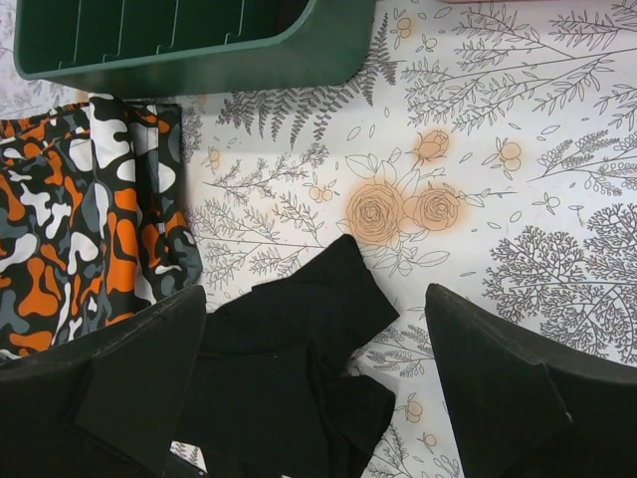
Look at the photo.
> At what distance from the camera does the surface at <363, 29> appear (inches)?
9.7 in.
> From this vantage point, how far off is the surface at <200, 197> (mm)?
337 mm.
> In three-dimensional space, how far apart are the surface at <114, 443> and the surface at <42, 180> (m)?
0.430 m.
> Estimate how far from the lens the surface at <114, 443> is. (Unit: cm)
8.3 cm.
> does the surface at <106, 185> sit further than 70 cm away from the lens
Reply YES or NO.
NO.
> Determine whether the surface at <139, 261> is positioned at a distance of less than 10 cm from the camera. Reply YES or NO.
NO.
